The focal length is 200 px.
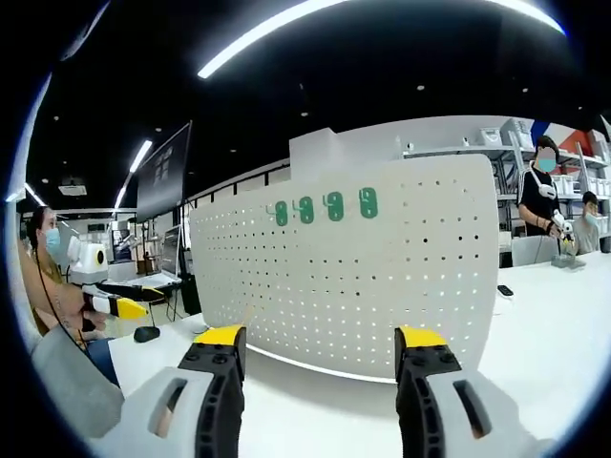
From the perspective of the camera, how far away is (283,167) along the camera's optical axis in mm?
3780

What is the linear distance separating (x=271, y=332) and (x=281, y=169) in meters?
3.841

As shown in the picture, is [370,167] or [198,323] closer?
[370,167]

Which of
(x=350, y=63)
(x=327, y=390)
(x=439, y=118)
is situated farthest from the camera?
(x=439, y=118)

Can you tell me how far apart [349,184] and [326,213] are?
0.192ft

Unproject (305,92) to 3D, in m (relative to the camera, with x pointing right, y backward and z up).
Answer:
(-0.143, -2.092, 1.805)

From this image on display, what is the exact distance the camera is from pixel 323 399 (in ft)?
0.838

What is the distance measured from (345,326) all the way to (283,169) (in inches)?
153.03

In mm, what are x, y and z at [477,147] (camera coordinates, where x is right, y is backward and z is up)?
(1772, -1547, 964)

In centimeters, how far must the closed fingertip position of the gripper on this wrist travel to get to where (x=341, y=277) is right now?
18.8

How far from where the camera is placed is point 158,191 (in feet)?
2.290

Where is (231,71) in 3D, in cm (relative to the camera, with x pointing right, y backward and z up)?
(-98.6, -159.1, 188.4)

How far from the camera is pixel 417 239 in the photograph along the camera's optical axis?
255 millimetres

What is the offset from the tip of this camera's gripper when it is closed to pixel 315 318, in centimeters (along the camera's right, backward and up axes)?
(-1.4, -21.0, -9.3)

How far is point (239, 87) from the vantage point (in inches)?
73.66

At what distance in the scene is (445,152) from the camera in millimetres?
1781

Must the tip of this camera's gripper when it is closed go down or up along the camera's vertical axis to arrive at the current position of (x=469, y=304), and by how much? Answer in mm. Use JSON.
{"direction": "down", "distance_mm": 47}

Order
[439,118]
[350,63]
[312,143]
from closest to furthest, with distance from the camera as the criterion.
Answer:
[350,63], [439,118], [312,143]

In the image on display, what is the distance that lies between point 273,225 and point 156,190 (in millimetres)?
779

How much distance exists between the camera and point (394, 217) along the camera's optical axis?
0.268 meters

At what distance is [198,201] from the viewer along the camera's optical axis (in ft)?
16.077

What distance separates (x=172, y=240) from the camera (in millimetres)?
812

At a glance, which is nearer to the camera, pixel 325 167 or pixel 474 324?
pixel 474 324

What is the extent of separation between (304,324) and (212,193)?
5225 mm

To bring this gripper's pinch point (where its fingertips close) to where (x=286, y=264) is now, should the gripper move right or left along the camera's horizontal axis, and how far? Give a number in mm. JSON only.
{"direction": "left", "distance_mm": 66}

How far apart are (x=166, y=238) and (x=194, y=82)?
6.801 ft

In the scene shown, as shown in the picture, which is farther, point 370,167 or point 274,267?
point 274,267
